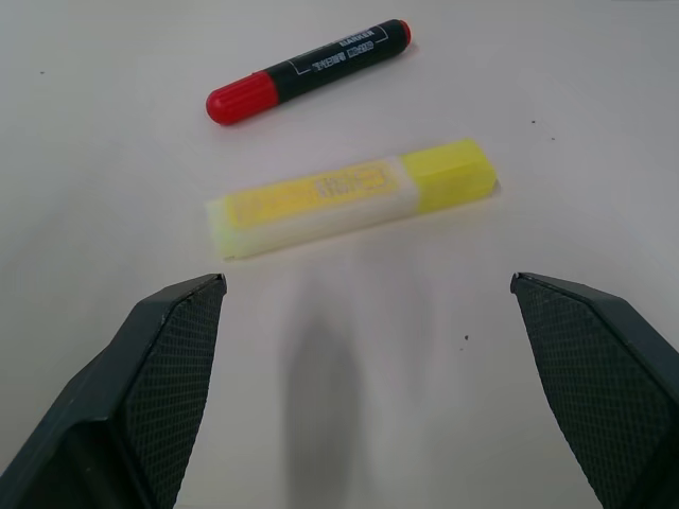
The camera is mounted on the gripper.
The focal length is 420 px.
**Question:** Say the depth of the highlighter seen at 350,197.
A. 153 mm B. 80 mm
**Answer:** A. 153 mm

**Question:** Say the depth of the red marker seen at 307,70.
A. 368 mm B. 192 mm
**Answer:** B. 192 mm

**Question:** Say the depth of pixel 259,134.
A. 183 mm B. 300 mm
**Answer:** A. 183 mm

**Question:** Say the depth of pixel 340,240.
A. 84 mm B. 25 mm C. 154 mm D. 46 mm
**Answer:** C. 154 mm

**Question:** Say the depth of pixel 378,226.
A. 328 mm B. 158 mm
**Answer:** B. 158 mm

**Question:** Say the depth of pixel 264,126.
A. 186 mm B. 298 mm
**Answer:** A. 186 mm

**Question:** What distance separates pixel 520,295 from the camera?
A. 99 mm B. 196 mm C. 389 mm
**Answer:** A. 99 mm

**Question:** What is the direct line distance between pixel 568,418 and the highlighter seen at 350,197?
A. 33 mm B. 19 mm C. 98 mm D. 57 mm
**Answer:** C. 98 mm

